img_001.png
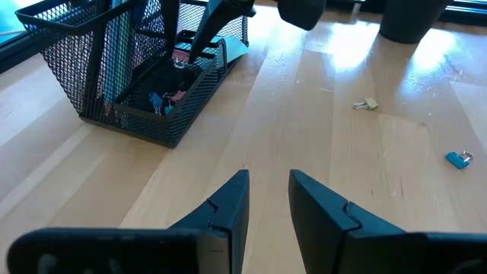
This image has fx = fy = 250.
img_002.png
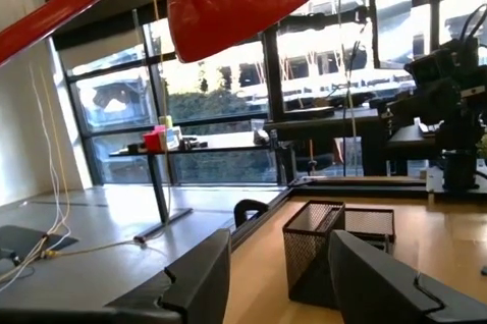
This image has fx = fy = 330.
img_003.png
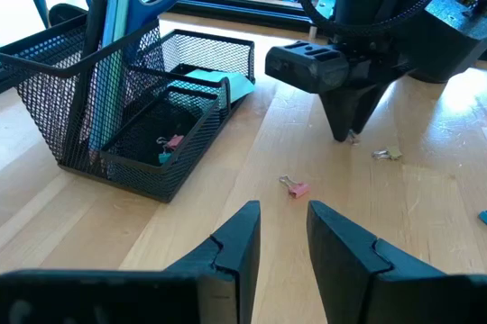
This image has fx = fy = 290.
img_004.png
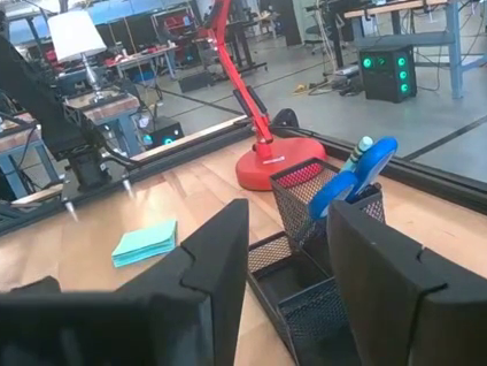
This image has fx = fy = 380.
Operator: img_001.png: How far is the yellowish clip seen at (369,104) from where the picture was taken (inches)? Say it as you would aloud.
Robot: Eleven inches
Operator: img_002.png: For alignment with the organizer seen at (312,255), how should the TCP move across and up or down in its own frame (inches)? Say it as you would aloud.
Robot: Two inches to the right, six inches down
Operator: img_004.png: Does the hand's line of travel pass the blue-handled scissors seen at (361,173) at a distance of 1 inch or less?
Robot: No
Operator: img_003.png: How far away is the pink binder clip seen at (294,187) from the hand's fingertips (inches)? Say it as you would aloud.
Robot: Five inches
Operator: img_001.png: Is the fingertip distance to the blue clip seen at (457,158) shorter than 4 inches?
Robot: No
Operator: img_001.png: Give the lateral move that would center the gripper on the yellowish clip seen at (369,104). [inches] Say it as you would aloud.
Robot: Five inches to the right
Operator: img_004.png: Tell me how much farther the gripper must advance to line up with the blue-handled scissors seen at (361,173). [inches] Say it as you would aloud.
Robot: Five inches
